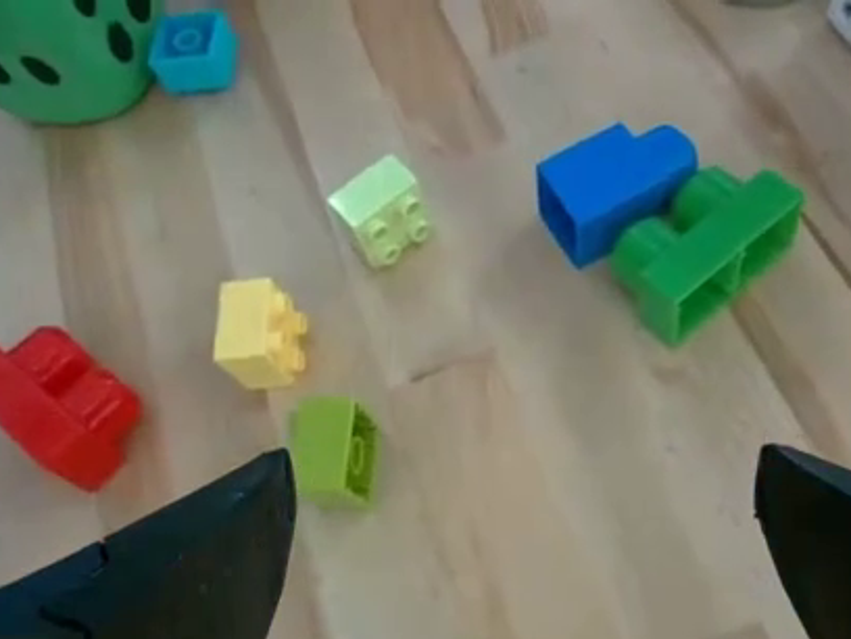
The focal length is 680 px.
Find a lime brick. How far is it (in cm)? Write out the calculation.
Position in the image: (378, 211)
Opposite edges: (361, 173), (407, 250)
Size in the image = √((407 − 361)² + (250 − 173)²) = 90 px
Actual size ≈ 3.5 cm
Distance from the camera = focal length × actual size / size in the image = 680 × 3.5 / 90 = 26.4 cm
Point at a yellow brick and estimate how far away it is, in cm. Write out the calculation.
Position in the image: (259, 333)
Opposite edges: (260, 278), (260, 389)
Size in the image = 389 − 278 = 111 px
Actual size ≈ 4.2 cm
Distance from the camera = focal length × actual size / size in the image = 680 × 4.2 / 111 = 25.7 cm
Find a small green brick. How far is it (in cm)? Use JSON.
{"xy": [336, 450], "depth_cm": 22.3}
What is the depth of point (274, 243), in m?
0.296
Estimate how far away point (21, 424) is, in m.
0.241
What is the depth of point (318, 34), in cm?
34.1
